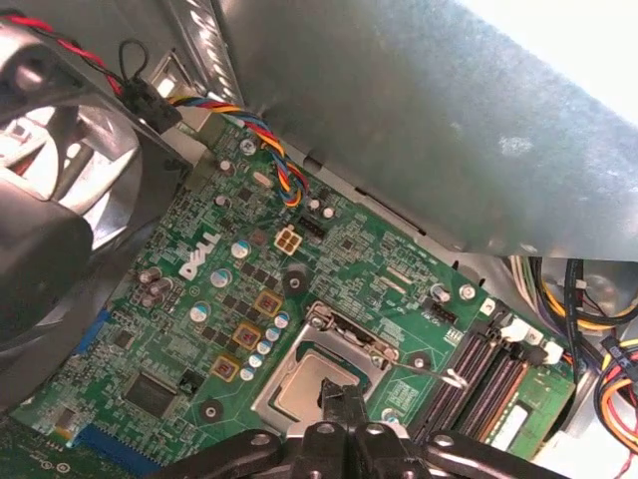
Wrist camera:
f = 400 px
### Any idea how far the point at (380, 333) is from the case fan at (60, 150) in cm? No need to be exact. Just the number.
16

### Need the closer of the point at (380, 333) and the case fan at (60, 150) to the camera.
case fan at (60, 150)

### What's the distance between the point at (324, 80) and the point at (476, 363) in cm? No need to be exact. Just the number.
16

